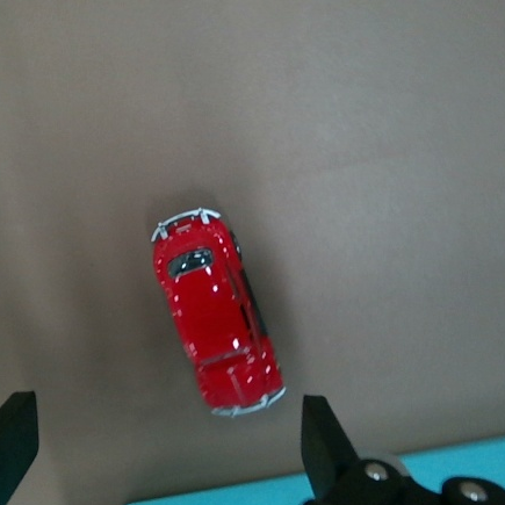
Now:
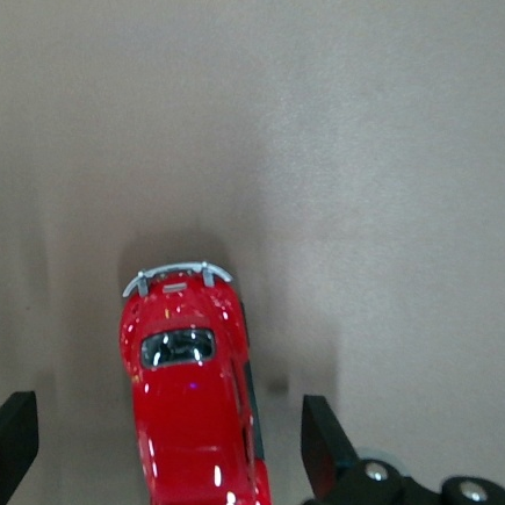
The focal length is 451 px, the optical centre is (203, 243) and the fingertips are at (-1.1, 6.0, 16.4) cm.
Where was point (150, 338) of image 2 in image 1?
[172, 261]
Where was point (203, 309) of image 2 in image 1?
[203, 237]
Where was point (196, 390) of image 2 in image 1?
[205, 287]
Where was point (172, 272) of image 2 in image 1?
[180, 219]
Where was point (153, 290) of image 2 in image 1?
[170, 234]
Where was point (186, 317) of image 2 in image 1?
[192, 243]
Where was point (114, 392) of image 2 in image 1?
[159, 310]
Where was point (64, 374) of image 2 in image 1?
[126, 305]
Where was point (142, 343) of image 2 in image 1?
[167, 265]
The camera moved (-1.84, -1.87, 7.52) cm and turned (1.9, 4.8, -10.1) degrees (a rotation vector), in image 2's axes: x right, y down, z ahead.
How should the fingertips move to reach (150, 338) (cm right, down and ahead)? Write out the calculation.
In image 1: (172, 261)
Lens distortion: small
Corrected for the turn = (172, 261) rotated by (-1.9, -4.8, 10.1) degrees = (130, 267)
Disparity in y = 267 - 338 = -71 px
Pixels from centre = 267 - 243 = 24 px
Depth = (focal length · move down - pixels from centre · move ahead) / disparity = (451 · (-1.87) - 24 · 7.52) / (-71) = (-843.37 - 180.48) / (-71) = -1023.85 / (-71) = 14.4 cm
Right of the camera = (x - centre x) · depth / focal length = (150 - 203) · 14.4 / 451 = -1.7 cm
Down from the camera = (y - centre y) · depth / focal length = (338 - 243) · 14.4 / 451 = 3.0 cm
From the fingertips = (right, down, depth) - fingertips = (-1.7, 3.0, 14.4) - (-1.1, 6.0, 16.4) = (-0.6, -3.0, -2.0) cm
If I closed now, would that point be between the fingertips? no
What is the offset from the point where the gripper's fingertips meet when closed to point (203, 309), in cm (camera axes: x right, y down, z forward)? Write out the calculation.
In image 1: (203, 237)
Lens distortion: small
Corrected for the turn = (203, 237) rotated by (-1.9, -4.8, 10.1) degrees = (165, 249)
Disparity in y = 249 - 309 = -60 px
Pixels from centre = 249 - 243 = 6 px
Depth = (focal length · move down - pixels from centre · move ahead) / disparity = (451 · (-1.87) - 6 · 7.52) / (-60) = (-843.37 - 45.12) / (-60) = -888.49 / (-60) = 14.8 cm
Right of the camera = (x - centre x) · depth / focal length = (203 - 203) · 14.8 / 451 = 0.0 cm
Down from the camera = (y - centre y) · depth / focal length = (309 - 243) · 14.8 / 451 = 2.2 cm
From the fingertips = (right, down, depth) - fingertips = (0.0, 2.2, 14.8) - (-1.1, 6.0, 16.4) = (1.1, -3.8, -1.6) cm
If I closed now, would that point be between the fingertips? no
